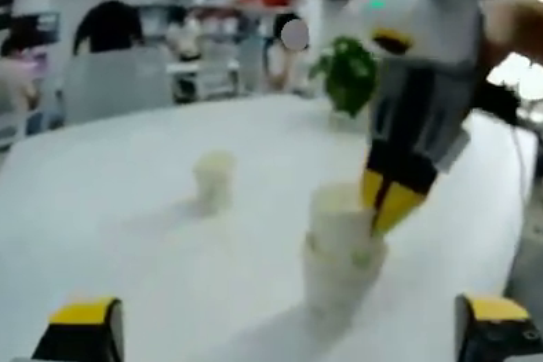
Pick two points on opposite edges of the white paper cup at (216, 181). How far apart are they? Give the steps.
Physical size ≈ 5.4 cm
Endpoints: (196, 180), (231, 183)
Size in pixels = √((231 − 196)² + (183 − 180)²) = 35 px
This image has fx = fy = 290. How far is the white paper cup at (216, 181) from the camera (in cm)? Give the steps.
Distance = focal length × physical size / size in pixels = 290 × 5.4 / 35 = 44.7 cm
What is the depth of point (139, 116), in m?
0.995
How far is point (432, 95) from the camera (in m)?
0.172
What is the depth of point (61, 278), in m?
0.280
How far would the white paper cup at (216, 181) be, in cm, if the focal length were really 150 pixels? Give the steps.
Distance = focal length × physical size / size in pixels = 150 × 5.4 / 35 = 23.1 cm
